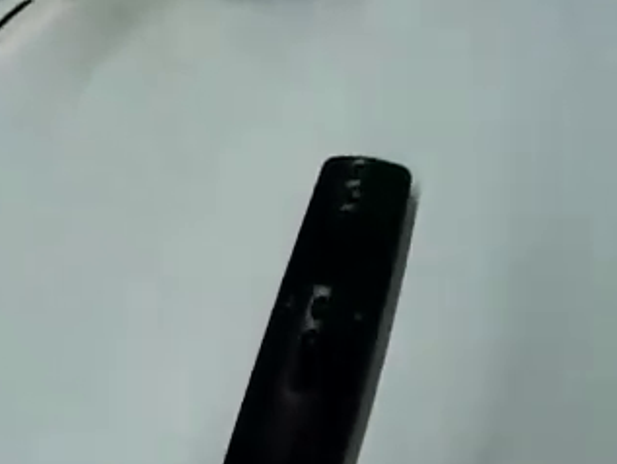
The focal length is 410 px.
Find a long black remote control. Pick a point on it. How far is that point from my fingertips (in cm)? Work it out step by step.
Where the fingertips would meet: pixel (296, 439), depth ≈ 12.4 cm
Long black remote control: pixel (316, 357), depth ≈ 13.3 cm
Ahead = object depth − fingertip depth = 13.3 − 12.4 = 0.9 cm
Right of the fingertips ≈ 0.6 cm
Down from the fingertips ≈ -2.5 cm
Straight-line distance = √(ahead² + right² + down²) = √(0.9² + 0.6² + (-2.5)²) = 2.7 cm
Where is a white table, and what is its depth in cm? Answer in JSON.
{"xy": [594, 266], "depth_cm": 13.9}
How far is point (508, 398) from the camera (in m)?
0.127
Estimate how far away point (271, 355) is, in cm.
13.6
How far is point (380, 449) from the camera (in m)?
0.128
